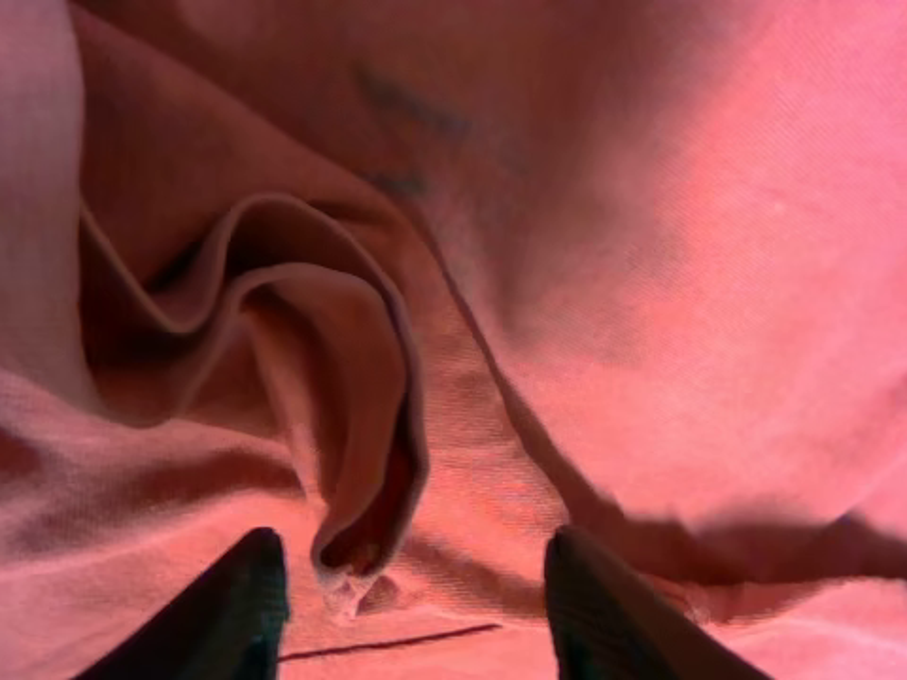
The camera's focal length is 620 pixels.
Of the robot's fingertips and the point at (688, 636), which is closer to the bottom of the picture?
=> the point at (688, 636)
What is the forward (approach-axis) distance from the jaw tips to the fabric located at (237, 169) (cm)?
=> 2.4
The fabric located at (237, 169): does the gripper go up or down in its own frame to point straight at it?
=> up
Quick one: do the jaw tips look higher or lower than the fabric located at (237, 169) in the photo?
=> lower
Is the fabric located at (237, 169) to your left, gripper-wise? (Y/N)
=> Y
